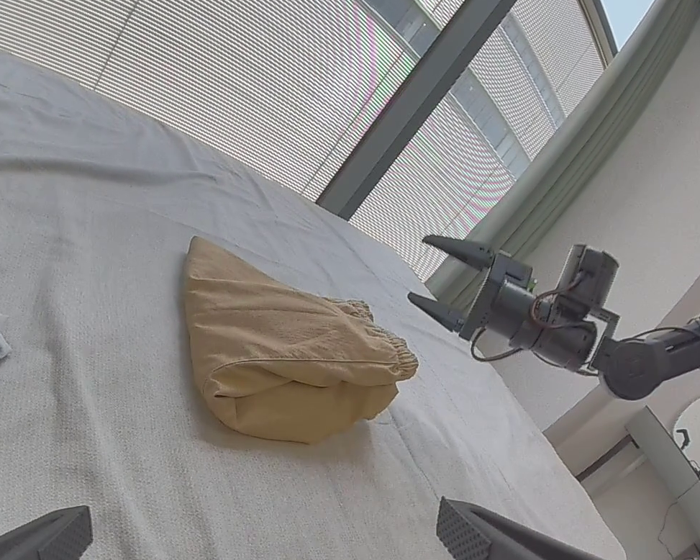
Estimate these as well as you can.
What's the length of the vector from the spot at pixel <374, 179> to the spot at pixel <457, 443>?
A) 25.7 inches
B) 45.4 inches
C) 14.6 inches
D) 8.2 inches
B
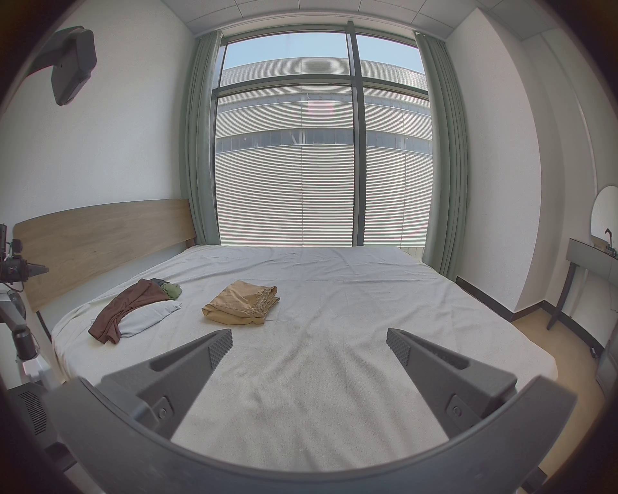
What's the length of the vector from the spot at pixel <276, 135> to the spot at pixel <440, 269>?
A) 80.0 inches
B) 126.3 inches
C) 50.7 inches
A
